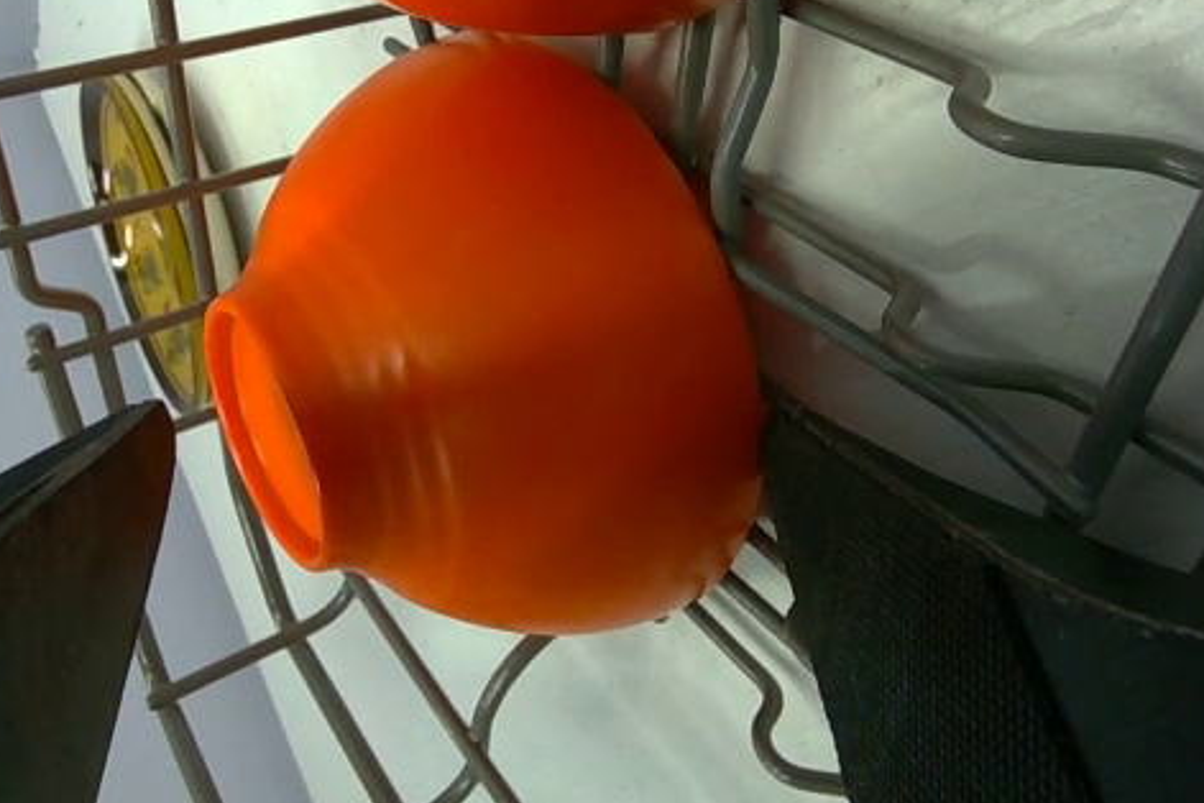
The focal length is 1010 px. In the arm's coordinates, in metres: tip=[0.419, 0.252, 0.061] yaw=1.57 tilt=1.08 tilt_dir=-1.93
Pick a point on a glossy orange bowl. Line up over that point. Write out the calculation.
Glossy orange bowl: at (481, 361)
Going straight down, the gripper lands at: (461, 408)
Gap right in the image: about 0.009 m
Gap up in the image: about 0.016 m
Image right, in the arm's axes = (cos(yaw), sin(yaw)) = (cos(1.57), sin(1.57)) = (0.001, 1.000)
Image up, in the arm's axes = (-sin(yaw), cos(yaw)) = (-1.000, 0.001)
Move = gap right * image right + gap up * image up = 0.009 * (0.001, 1.000) + 0.016 * (-1.000, 0.001) = (-0.016, 0.009) m
Target = tip + move = (0.419, 0.252) + (-0.016, 0.009) = (0.403, 0.261) m
Distance to move = sqrt((-0.016)^2 + 0.009^2) = 0.018 m
Already lined up (within 0.02 m)? 0.018 < 0.02, so yes
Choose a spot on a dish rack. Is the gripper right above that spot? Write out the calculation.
Dish rack: at (752, 213)
Going straight down, the gripper lands at: (461, 408)
Gap right in the image: about 0.009 m
Gap up in the image: about 0.025 m
Image right, in the arm's axes = (cos(yaw), sin(yaw)) = (cos(1.57), sin(1.57)) = (0.001, 1.000)
Image up, in the arm's axes = (-sin(yaw), cos(yaw)) = (-1.000, 0.001)
Move = gap right * image right + gap up * image up = 0.009 * (0.001, 1.000) + 0.025 * (-1.000, 0.001) = (-0.025, 0.009) m
Target = tip + move = (0.419, 0.252) + (-0.025, 0.009) = (0.394, 0.261) m
Distance to move = sqrt((-0.025)^2 + 0.009^2) = 0.027 m
Lined up (within 0.02 m)? 0.027 >= 0.02, so no
